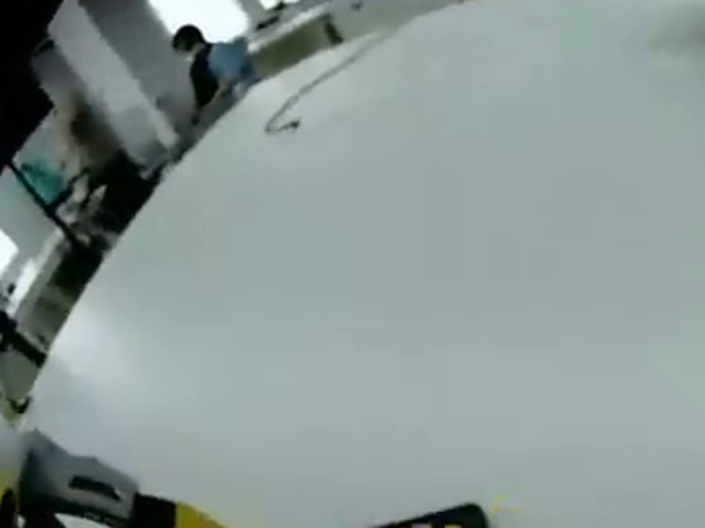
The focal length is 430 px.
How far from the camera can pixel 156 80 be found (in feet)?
11.362

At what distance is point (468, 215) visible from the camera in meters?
0.298

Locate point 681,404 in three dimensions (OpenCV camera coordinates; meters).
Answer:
(0.138, 0.057, 0.139)

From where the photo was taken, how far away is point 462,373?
212 millimetres

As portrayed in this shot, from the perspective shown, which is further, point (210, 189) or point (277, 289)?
point (210, 189)

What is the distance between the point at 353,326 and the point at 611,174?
20.4 cm

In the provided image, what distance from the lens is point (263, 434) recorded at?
25.5cm

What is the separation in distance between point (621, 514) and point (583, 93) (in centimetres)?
36.4

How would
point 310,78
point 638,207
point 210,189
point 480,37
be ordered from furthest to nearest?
1. point 310,78
2. point 210,189
3. point 480,37
4. point 638,207

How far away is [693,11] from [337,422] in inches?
26.76

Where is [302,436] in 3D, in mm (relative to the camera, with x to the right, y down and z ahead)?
(-32, 99, 238)

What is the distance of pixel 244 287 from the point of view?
0.390 meters

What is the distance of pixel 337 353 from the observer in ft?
0.885

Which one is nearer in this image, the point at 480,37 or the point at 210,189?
the point at 480,37

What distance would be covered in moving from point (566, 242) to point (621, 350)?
0.083m

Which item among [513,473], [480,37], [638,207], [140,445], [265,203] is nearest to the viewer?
[513,473]

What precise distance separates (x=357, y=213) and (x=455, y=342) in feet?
0.584

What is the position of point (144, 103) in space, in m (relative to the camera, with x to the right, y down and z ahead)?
(-1.816, -1.401, 3.251)

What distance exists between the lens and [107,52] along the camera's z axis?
9.760 feet

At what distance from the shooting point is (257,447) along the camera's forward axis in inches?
9.87

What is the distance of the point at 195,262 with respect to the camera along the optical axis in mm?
498

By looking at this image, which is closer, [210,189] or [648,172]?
[648,172]

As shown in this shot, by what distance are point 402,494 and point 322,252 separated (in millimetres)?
217
